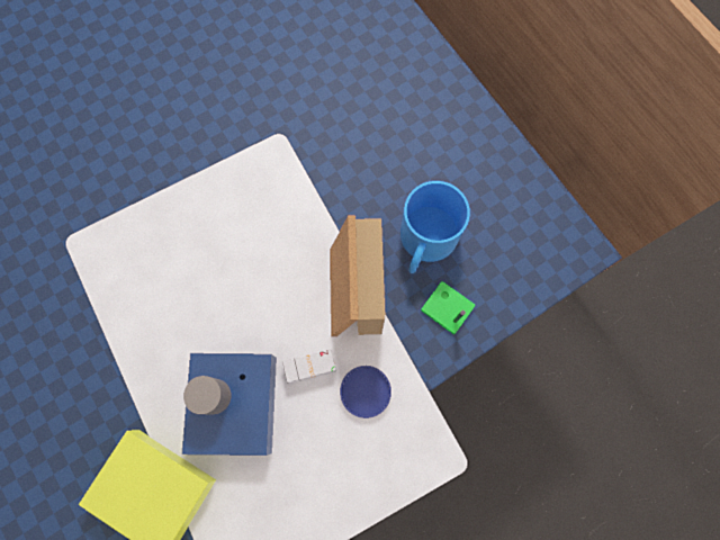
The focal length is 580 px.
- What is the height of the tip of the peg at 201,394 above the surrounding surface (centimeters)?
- 5.9 cm.
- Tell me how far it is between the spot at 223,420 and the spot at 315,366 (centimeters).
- 14.3 cm.
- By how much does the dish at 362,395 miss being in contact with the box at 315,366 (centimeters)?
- 1.4 cm.
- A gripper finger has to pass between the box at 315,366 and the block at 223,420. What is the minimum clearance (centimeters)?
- 1.2 cm.
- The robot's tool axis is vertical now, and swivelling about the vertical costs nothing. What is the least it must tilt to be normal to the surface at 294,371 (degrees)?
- 0 degrees.
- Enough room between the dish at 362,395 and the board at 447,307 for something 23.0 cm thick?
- No.
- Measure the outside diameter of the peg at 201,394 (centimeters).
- 4.7 cm.
